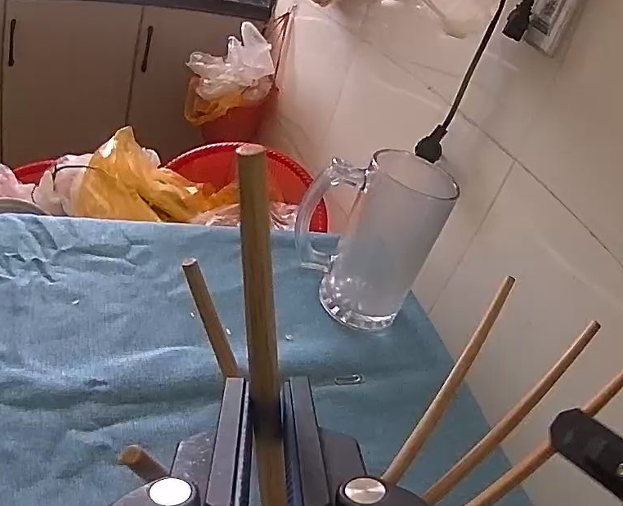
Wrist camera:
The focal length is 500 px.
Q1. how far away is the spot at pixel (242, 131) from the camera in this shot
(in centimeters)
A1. 121.7

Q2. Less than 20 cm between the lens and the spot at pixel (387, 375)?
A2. no

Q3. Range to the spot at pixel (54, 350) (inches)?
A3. 13.0

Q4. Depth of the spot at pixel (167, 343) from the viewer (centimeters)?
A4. 37.6

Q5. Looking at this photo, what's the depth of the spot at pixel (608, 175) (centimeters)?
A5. 42.9

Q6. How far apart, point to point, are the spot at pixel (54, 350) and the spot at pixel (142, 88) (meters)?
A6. 1.107

